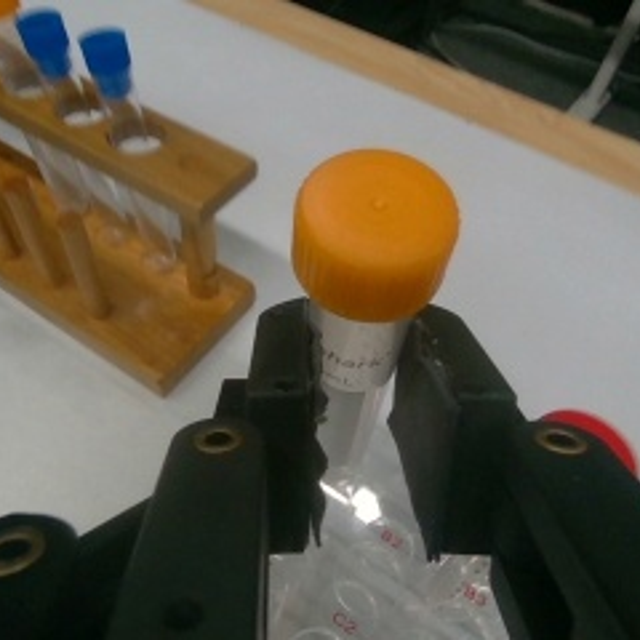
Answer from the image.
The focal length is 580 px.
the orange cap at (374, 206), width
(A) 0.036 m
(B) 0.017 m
B
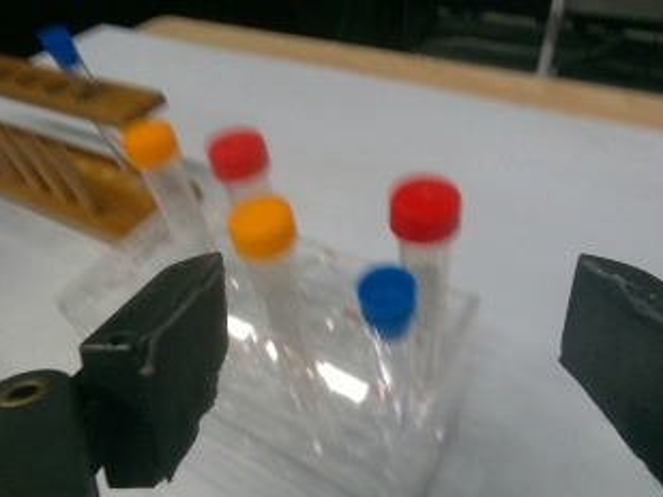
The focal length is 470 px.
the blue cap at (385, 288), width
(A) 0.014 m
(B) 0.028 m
A
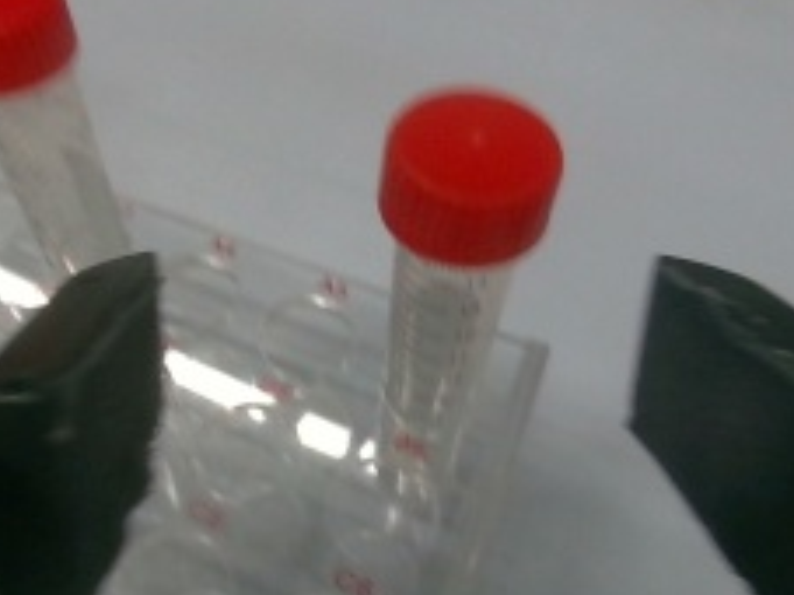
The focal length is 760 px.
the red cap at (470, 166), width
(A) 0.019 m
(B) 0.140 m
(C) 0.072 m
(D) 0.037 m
A
